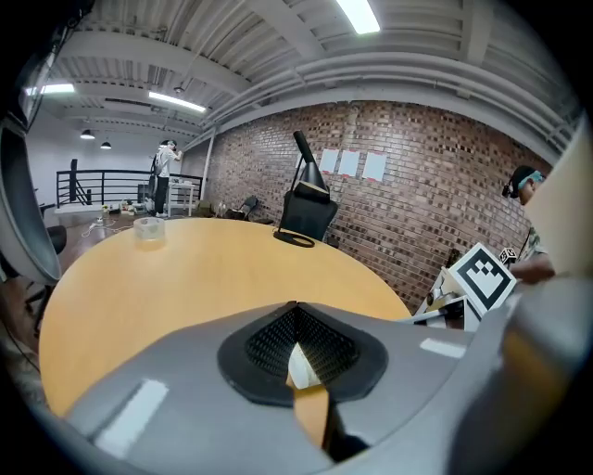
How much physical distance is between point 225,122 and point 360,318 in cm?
486.2

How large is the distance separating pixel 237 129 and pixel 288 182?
232.0 centimetres

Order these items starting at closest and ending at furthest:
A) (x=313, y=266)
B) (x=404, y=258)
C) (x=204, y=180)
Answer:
(x=313, y=266) < (x=404, y=258) < (x=204, y=180)

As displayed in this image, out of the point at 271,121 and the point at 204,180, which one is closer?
the point at 271,121

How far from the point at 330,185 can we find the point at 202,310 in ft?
5.58

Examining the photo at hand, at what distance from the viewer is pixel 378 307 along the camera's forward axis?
1.052 ft

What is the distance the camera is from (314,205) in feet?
4.25

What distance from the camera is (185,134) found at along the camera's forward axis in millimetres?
3805

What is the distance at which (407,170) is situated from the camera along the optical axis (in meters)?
1.12

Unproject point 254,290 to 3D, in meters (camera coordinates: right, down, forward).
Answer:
(-0.094, 0.124, 0.295)

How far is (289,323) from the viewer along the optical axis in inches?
3.73

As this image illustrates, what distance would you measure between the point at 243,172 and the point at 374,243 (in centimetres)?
268.8

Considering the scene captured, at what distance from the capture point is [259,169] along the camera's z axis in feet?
7.69

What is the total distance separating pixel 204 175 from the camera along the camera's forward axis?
11.933 feet

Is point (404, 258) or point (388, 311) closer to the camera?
point (388, 311)

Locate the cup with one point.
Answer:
(301, 366)

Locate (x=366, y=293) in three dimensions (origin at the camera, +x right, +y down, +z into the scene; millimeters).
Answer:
(213, 176, 380)

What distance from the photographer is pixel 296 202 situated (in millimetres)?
1322
